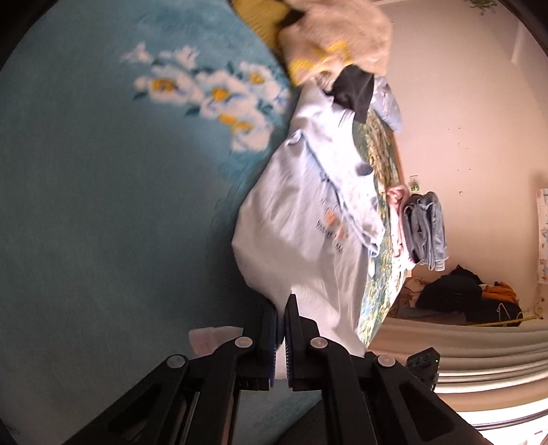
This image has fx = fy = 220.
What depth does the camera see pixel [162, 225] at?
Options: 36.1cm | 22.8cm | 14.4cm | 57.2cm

14.4cm

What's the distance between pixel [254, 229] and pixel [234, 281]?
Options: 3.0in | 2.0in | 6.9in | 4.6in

2.0in

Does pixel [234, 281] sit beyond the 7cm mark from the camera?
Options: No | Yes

Yes

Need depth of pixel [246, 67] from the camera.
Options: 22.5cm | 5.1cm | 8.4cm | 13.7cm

22.5cm

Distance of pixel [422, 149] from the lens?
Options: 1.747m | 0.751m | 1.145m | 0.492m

1.747m

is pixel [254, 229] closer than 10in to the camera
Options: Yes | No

Yes

